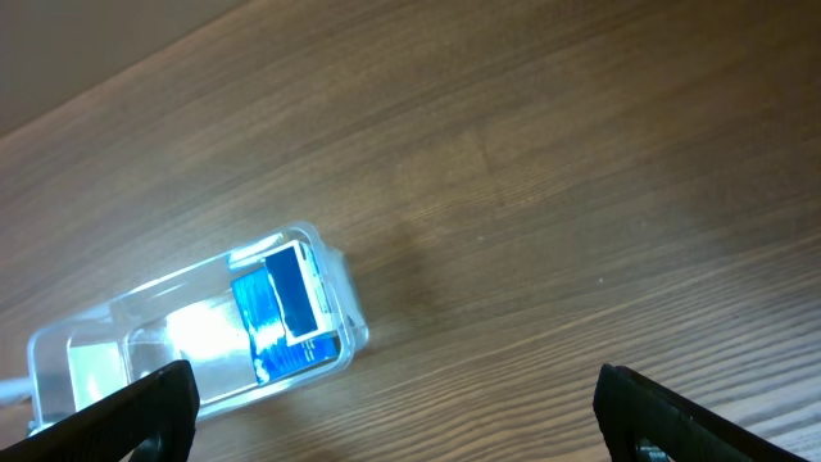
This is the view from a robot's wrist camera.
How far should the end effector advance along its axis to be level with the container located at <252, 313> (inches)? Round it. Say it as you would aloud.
Eleven inches.
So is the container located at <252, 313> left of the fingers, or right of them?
Left.
